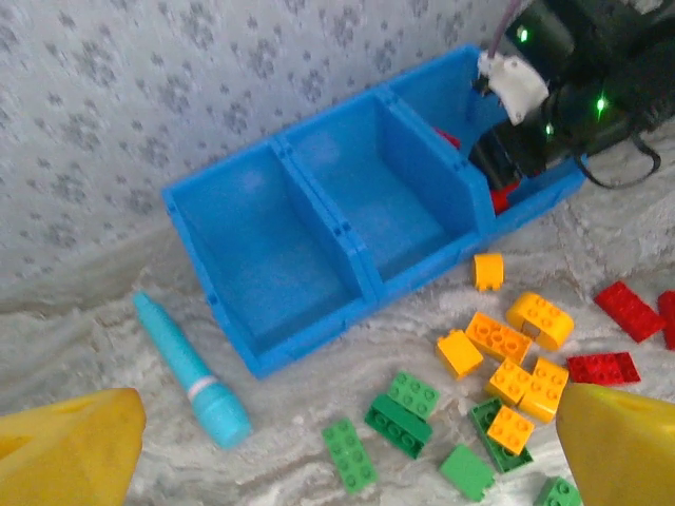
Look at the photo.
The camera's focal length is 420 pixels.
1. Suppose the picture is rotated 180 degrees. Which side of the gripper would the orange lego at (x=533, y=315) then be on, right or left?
left
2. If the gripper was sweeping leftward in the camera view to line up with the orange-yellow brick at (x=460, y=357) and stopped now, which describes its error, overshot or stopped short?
overshot
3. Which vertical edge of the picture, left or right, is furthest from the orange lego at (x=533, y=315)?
left
